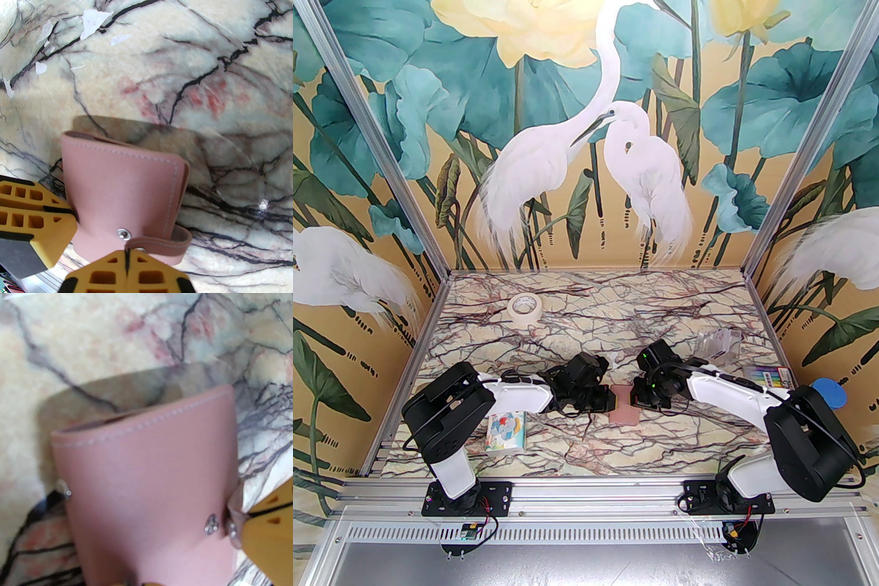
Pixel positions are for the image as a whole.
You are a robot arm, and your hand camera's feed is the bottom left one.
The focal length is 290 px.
Figure out if the end effector must move up or down in its own image frame to point at the card holder @ 144,481. Answer: up
